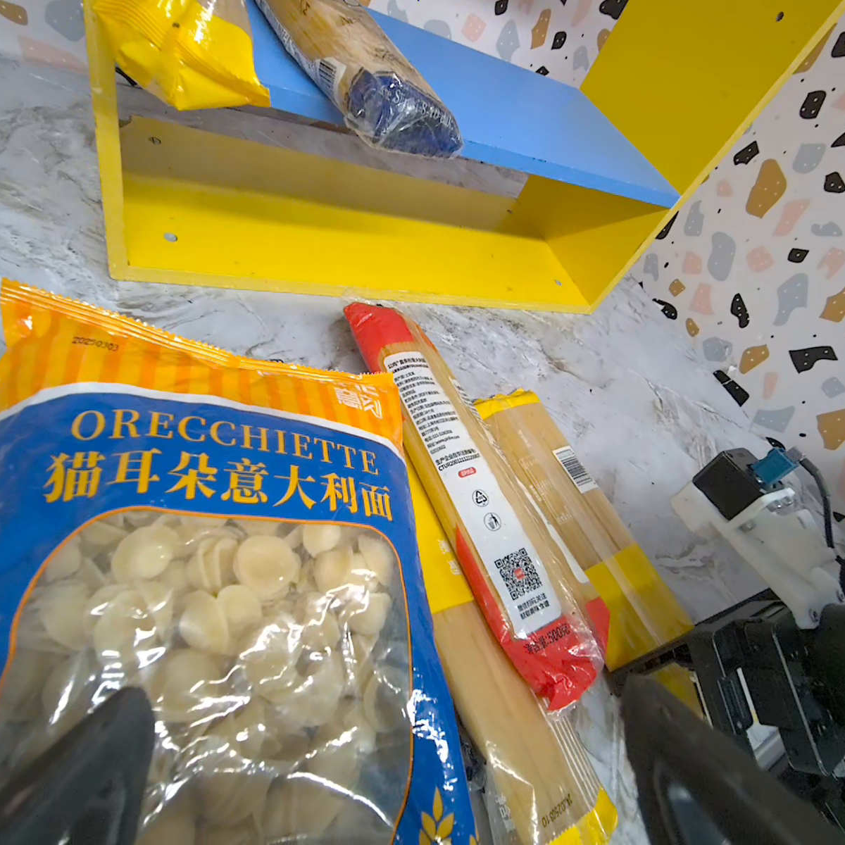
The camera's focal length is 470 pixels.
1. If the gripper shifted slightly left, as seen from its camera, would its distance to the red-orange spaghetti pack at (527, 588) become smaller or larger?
larger
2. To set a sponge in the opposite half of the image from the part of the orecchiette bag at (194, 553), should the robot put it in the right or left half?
right
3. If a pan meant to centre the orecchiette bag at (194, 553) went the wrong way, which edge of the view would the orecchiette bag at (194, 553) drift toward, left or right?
left
